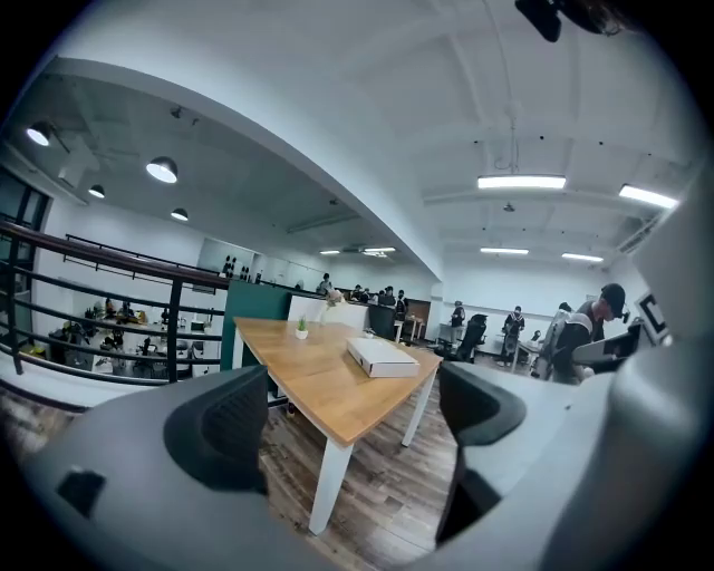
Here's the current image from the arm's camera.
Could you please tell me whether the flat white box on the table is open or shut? Shut
Distance of the point at pixel [379, 358] relative to the spot at pixel [424, 336]? 5.71 m
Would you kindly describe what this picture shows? A wide fisheye view from a gripper shows a wooden table with a white box and a small potted plant in a large, bright workspace, with people in the background and a railing overlooking a lower floor.
Measure the spot at pixel [486, 180] to the spot at pixel [289, 397], straight line. 2.79 m
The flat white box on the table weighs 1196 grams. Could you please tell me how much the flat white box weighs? The flat white box weighs 1196 grams.
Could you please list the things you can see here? I can see a wooden table, a flat white box, a small potted plant, a dark railing, office chairs, ceiling lights and several people.
